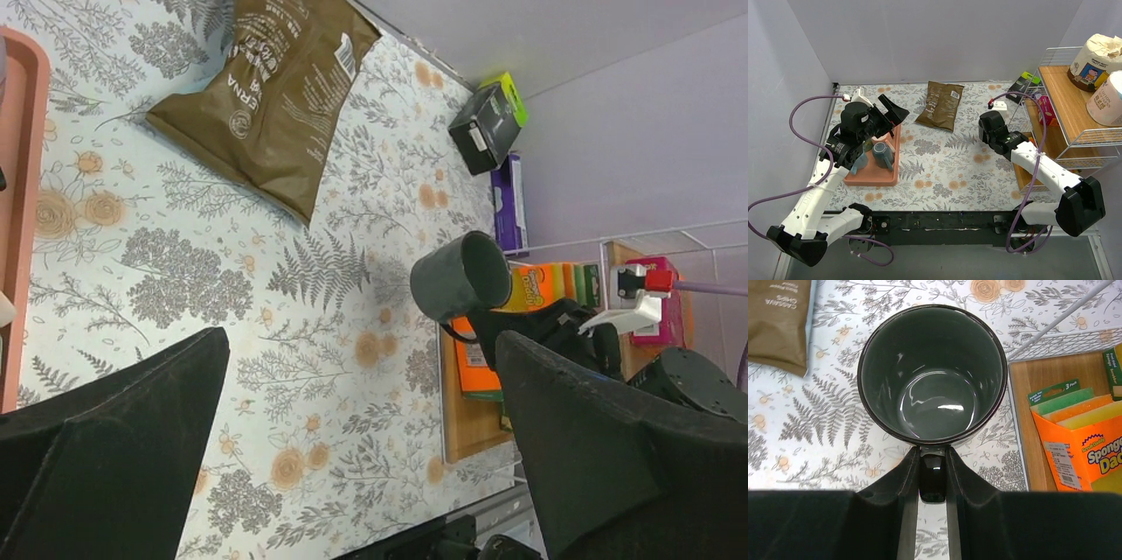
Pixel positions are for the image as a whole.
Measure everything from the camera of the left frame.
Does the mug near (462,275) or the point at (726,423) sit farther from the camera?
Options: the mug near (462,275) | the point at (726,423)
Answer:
the mug near (462,275)
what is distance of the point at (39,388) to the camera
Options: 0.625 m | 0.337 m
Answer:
0.337 m
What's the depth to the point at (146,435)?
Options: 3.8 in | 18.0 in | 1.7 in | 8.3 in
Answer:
3.8 in
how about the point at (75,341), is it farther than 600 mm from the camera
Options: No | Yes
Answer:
No
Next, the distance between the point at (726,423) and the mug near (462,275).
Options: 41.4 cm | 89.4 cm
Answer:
41.4 cm
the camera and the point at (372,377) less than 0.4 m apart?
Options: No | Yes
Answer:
No
